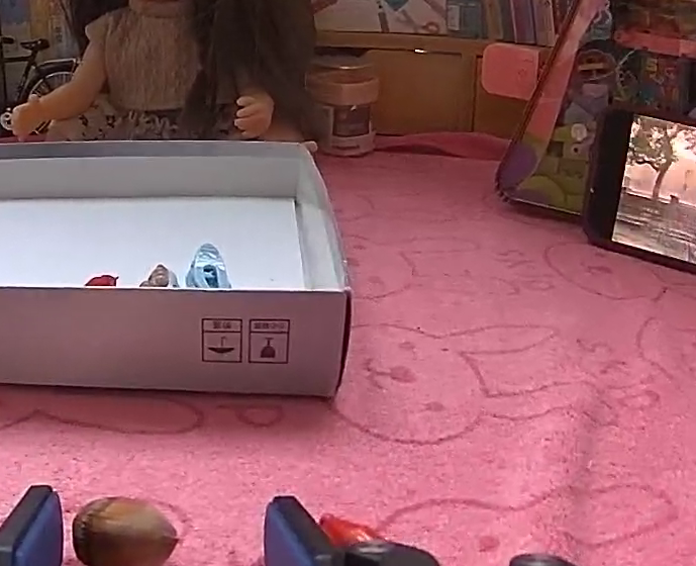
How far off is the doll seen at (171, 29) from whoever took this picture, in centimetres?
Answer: 50.0 cm
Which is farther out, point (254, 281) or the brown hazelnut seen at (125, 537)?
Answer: point (254, 281)
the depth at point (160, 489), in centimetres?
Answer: 18.9 cm
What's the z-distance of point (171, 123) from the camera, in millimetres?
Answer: 520 mm
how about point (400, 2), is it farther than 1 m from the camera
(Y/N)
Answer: N
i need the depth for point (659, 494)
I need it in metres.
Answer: 0.203 m
